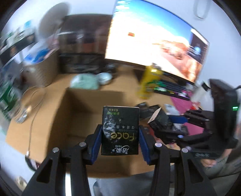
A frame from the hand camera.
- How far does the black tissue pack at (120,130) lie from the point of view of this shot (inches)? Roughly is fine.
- About 4 inches.
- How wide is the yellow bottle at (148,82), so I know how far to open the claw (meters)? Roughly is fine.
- Approximately 0.07 meters.
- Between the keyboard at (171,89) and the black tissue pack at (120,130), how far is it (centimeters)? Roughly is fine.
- I'd say 50 centimeters.
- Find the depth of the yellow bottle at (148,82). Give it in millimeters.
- It's roughly 336 millimeters from the lens.
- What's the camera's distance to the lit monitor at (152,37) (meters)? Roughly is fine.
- Roughly 0.29 meters from the viewpoint.
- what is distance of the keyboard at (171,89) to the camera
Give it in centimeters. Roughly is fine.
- It's about 48 centimeters away.
